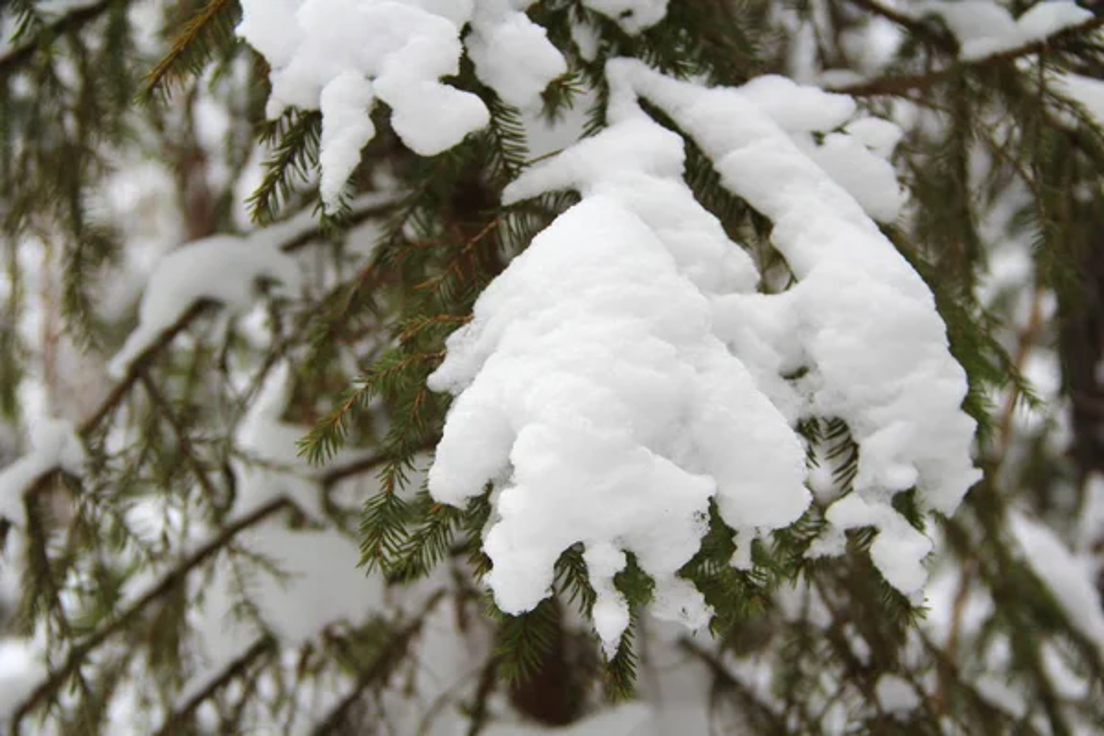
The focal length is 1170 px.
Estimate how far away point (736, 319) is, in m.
0.846
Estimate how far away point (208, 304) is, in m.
1.275
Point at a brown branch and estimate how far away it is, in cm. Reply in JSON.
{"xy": [181, 437], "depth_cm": 115.7}
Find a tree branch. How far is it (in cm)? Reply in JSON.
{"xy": [140, 608], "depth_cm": 120.2}
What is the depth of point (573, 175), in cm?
89.0
